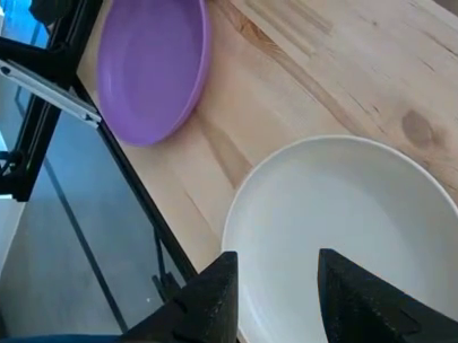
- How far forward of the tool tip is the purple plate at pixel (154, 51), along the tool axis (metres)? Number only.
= 0.370
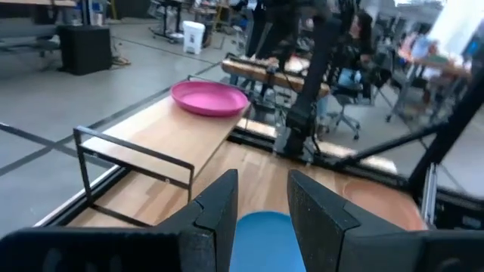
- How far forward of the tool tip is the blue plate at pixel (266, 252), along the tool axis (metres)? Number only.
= 0.251
